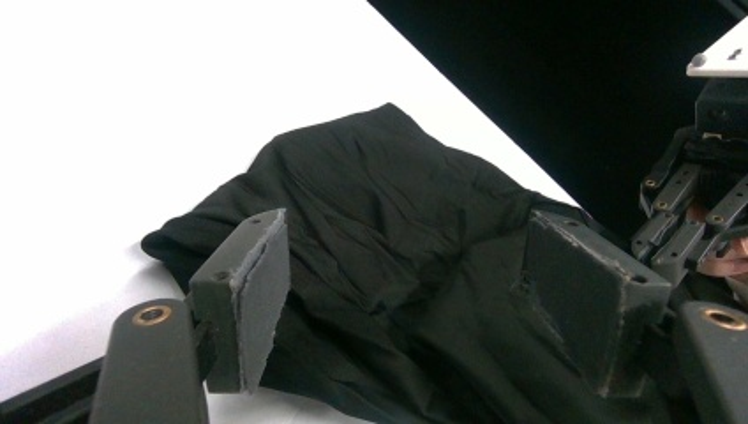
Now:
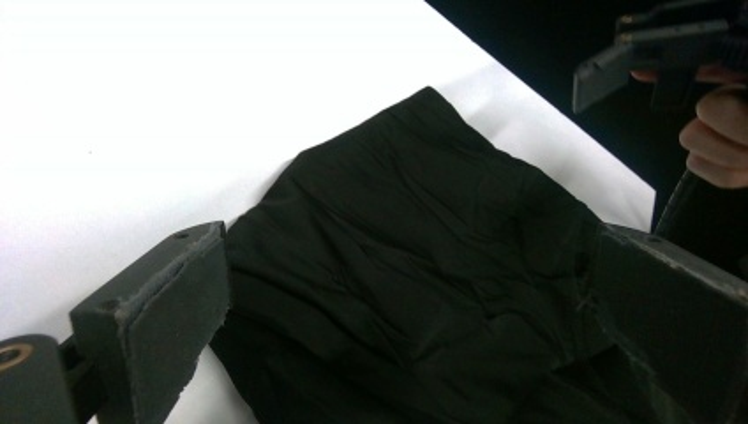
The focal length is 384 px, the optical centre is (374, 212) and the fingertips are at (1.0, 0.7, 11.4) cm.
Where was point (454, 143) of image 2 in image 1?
[413, 146]
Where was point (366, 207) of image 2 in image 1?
[334, 188]
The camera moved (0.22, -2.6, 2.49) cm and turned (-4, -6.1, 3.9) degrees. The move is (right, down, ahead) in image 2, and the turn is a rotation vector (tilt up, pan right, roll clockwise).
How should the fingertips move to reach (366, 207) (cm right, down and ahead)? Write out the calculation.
In image 1: (334, 188)
Lens distortion: small
Corrected for the turn = (334, 188) rotated by (4, 6.1, -3.9) degrees = (372, 163)
Shift in y = 163 − 207 = -44 px
Pixels from centre = 163 − 212 = -49 px
Depth = (focal length × move down − pixels from centre × move ahead) / shift = (384 × (-2.6) − (-49) × 2.49) / (-44) = (-998.4 − (-122.01)) / (-44) = -876.39 / (-44) = 19.9 cm
Right of the camera = (x − centre x) × depth / focal length = (366 − 374) × 19.9 / 384 = -0.4 cm
Down from the camera = (y − centre y) × depth / focal length = (207 − 212) × 19.9 / 384 = -0.3 cm
From the fingertips = (right, down, depth) − fingertips = (-0.4, -0.3, 19.9) − (1.0, 0.7, 11.4) = (-1.4, -1.0, 8.5) cm
Would the fingertips close on that exact spot? no
